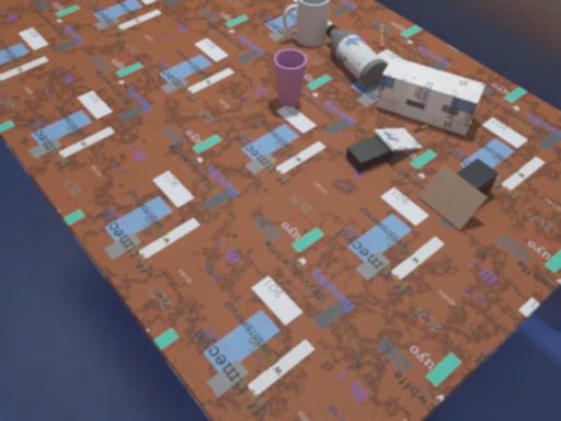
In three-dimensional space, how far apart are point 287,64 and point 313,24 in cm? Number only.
18.5
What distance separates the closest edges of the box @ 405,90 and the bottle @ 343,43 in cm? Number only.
1.9
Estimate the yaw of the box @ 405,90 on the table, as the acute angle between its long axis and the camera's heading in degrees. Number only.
64
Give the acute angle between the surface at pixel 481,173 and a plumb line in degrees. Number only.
90
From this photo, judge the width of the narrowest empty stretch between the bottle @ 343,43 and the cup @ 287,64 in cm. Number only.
13.2
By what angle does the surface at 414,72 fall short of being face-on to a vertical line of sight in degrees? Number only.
0
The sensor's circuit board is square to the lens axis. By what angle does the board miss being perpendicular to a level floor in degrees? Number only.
52
